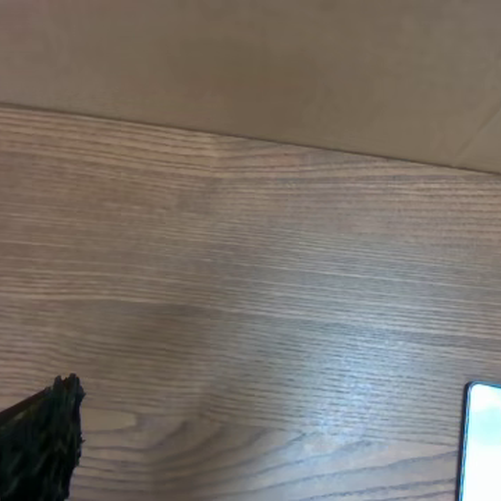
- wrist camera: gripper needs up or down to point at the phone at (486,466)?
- down
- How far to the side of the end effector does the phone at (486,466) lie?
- 14.9 cm right
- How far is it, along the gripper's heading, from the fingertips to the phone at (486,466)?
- ~17.7 cm
